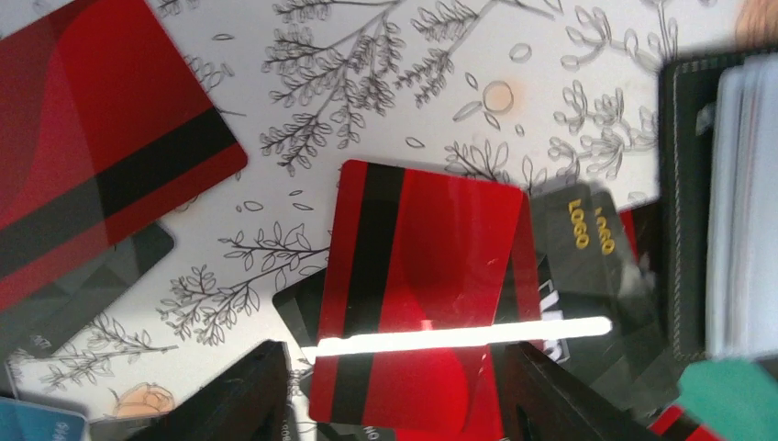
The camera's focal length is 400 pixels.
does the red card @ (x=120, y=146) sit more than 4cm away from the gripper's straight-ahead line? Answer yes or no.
Yes
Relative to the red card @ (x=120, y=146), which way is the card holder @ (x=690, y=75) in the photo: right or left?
Right
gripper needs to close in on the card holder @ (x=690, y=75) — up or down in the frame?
Up
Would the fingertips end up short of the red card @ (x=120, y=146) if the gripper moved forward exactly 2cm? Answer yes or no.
Yes
